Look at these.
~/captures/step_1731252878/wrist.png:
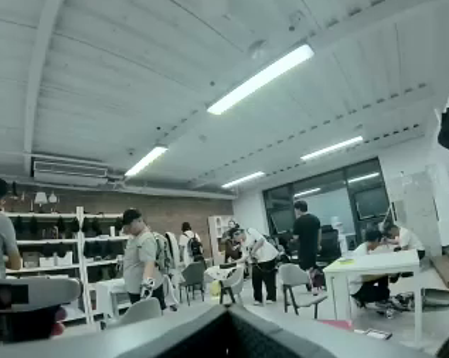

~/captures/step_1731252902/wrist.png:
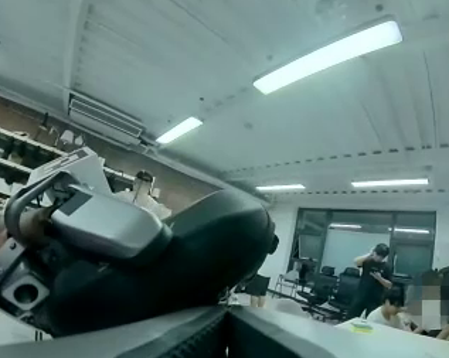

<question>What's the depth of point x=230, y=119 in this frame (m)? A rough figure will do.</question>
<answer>3.2</answer>
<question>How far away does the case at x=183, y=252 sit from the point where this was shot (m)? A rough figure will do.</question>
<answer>0.1</answer>
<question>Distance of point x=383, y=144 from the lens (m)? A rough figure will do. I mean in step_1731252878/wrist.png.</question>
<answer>4.3</answer>
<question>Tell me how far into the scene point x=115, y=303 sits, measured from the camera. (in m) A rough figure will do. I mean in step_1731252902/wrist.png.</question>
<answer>0.1</answer>
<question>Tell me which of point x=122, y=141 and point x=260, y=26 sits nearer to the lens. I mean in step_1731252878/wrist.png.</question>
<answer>point x=260, y=26</answer>
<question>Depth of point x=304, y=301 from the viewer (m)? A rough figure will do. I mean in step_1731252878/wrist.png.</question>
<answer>1.8</answer>
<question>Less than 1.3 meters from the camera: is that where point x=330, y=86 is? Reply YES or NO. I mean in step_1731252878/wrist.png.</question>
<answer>NO</answer>
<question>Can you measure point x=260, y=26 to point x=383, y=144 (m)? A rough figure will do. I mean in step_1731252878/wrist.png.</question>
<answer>4.2</answer>
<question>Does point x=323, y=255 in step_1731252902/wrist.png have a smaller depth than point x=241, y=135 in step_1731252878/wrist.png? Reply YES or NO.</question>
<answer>NO</answer>
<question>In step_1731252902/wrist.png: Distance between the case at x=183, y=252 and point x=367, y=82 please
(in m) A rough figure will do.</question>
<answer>2.4</answer>
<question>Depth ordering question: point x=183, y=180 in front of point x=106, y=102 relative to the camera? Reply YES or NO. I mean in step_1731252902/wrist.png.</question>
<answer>NO</answer>
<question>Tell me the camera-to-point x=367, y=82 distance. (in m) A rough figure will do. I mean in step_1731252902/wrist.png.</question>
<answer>1.8</answer>
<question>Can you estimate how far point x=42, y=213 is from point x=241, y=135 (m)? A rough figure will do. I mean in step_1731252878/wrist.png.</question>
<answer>3.7</answer>
